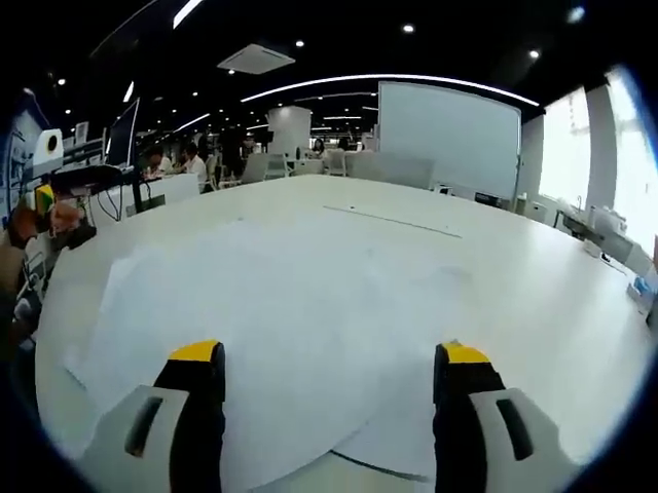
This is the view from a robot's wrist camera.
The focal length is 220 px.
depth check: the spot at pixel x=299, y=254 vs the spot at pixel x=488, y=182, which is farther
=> The spot at pixel x=488, y=182.
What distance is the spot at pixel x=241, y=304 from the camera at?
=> Approximately 17.0 centimeters.
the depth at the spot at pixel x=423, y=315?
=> Approximately 16.5 centimeters.
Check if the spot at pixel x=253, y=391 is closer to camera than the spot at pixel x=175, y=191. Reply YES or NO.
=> YES.
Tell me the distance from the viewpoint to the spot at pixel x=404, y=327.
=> Approximately 15.4 centimeters.
